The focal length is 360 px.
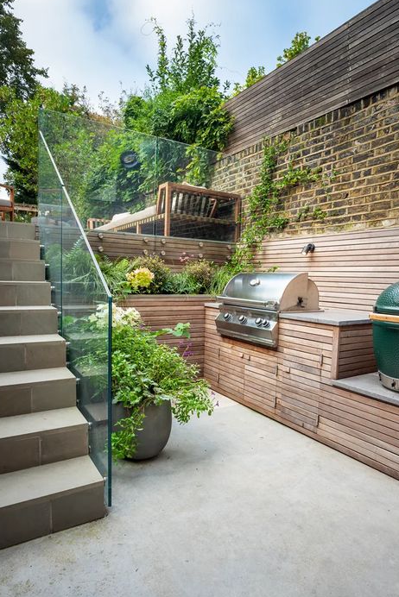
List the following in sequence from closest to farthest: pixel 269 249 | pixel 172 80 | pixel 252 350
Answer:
pixel 252 350 → pixel 269 249 → pixel 172 80

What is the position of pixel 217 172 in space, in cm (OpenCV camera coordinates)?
(28, -199, 567)

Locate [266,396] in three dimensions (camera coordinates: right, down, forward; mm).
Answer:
(654, 958, 3508)

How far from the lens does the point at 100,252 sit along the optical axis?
457 cm

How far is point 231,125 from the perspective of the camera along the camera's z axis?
5777 mm

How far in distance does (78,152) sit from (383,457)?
4.72m

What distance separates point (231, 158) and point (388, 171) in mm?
2702

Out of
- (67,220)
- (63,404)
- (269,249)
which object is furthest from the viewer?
(269,249)

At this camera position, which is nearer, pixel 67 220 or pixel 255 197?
pixel 67 220

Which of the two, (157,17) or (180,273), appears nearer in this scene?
(180,273)

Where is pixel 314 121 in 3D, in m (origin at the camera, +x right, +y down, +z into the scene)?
(1.38, -2.13, 4.30)

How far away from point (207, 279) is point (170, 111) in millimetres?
3905

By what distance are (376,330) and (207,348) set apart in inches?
86.1

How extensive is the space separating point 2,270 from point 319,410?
3029 millimetres

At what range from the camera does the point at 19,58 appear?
48.3ft

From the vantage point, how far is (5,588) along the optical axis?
1.49 meters

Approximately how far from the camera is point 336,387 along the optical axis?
112 inches

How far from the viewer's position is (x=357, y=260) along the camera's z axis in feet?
12.1

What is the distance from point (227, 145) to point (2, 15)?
49.2ft

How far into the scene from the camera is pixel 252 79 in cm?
908

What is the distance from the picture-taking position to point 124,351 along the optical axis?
2.69m

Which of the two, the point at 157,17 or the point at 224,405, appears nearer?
the point at 224,405

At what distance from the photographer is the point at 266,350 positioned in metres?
3.51
